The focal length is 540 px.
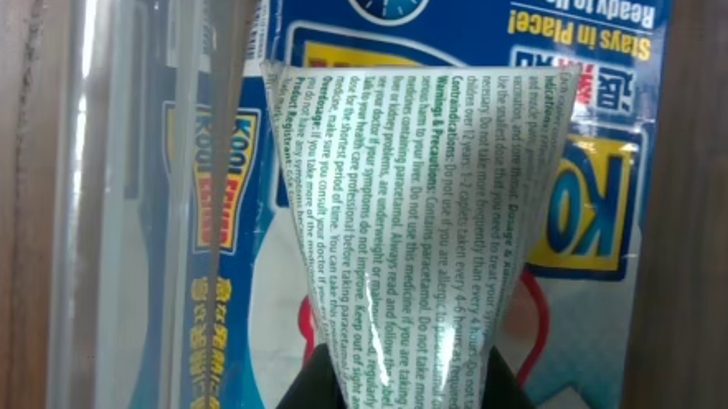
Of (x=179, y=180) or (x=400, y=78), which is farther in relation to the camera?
(x=179, y=180)

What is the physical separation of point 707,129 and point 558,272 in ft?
0.327

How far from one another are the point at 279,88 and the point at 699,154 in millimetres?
162

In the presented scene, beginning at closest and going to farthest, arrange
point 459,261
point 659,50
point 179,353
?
1. point 459,261
2. point 659,50
3. point 179,353

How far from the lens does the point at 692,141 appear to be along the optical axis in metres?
0.177

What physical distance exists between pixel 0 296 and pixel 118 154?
45 mm

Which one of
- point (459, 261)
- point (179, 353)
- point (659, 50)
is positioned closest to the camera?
point (459, 261)

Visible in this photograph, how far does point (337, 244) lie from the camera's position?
75 mm

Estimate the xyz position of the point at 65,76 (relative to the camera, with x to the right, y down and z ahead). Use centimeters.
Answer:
(-7.4, -3.2, 13.9)

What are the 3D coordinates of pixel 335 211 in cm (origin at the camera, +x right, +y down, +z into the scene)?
(-0.4, 0.1, 7.5)

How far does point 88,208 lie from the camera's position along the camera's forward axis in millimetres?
143

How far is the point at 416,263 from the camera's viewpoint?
0.238 feet

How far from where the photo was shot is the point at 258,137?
0.373 ft

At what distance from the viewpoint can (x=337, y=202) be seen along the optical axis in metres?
0.075

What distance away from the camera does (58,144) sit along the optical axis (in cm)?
14.0

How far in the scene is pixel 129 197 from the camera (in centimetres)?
14.4

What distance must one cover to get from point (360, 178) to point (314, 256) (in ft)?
0.042

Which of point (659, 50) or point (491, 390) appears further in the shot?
point (659, 50)

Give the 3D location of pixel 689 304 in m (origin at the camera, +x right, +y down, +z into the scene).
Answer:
(0.116, 0.036, 0.182)

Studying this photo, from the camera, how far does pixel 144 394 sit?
0.150 meters

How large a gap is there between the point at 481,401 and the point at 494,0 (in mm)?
87

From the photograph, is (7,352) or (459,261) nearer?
(459,261)
